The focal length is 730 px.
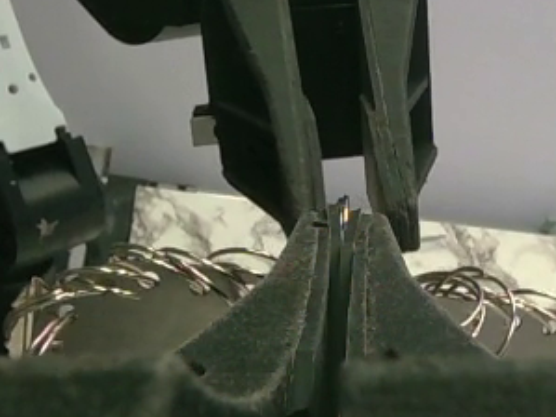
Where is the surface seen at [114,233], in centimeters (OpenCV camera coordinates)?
(-14.4, 2.1, 68.2)

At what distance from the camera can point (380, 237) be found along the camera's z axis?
0.409 feet

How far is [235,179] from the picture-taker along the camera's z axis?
0.712 ft

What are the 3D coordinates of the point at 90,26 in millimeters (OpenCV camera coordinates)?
(-181, -177, 725)

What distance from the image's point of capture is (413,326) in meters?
0.087

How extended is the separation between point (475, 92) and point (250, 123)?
2.123 ft

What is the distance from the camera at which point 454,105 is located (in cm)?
81.0

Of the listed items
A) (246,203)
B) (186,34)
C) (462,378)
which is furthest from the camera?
(246,203)

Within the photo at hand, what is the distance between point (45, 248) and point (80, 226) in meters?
0.026

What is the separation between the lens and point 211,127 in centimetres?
23.4

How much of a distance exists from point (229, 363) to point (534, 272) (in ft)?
2.426

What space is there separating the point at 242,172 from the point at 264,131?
15mm

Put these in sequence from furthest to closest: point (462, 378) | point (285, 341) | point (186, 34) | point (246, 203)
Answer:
point (246, 203) > point (186, 34) > point (285, 341) > point (462, 378)

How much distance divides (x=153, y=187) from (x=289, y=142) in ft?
2.056

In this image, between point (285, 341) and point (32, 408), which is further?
point (285, 341)

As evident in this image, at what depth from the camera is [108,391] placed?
35mm

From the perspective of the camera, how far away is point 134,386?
36 millimetres

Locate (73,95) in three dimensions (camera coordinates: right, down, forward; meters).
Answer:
(-0.203, -0.115, 0.759)

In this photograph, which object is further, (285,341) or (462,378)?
(285,341)

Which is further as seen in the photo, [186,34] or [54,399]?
[186,34]

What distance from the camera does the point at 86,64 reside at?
0.748 meters

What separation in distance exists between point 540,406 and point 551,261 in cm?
81.3

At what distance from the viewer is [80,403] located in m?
0.034
